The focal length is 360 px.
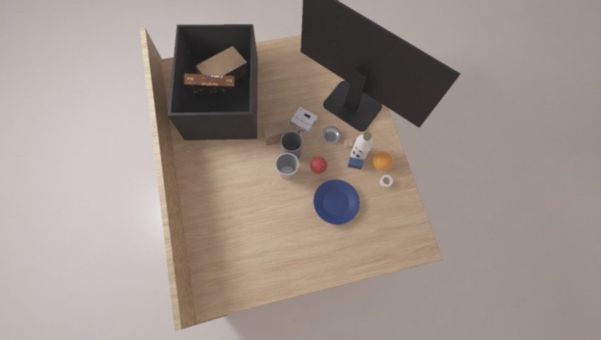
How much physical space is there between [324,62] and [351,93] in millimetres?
162

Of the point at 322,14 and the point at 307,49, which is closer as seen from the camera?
the point at 322,14

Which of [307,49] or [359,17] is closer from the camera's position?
[359,17]

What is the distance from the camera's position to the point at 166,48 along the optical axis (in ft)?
7.969

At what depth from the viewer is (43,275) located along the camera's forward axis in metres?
1.933

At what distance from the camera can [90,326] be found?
6.095 ft

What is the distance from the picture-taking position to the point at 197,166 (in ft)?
4.812

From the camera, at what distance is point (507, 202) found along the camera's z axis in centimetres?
213.8

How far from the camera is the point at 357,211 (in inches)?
55.19

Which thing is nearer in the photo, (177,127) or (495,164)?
(177,127)

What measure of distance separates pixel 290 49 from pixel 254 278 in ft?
3.337

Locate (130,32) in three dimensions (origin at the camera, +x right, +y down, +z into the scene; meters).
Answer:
(-1.157, -0.931, 2.462)

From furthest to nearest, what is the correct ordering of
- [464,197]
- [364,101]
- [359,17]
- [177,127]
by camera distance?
[464,197] → [364,101] → [177,127] → [359,17]

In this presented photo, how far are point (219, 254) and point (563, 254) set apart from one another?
1924 millimetres

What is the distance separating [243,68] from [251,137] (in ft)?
0.957

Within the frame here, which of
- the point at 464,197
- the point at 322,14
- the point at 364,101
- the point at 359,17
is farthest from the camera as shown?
the point at 464,197

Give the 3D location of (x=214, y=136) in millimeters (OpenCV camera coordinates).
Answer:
(-350, -137, 1475)

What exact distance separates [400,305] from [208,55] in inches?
62.26

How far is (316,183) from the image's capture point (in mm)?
1457

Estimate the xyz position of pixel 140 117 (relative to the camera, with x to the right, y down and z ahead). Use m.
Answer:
(-0.994, -0.328, 2.256)

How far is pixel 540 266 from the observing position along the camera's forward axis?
2021 millimetres

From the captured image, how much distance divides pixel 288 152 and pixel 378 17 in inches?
65.30

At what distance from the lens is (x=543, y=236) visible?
207.7cm
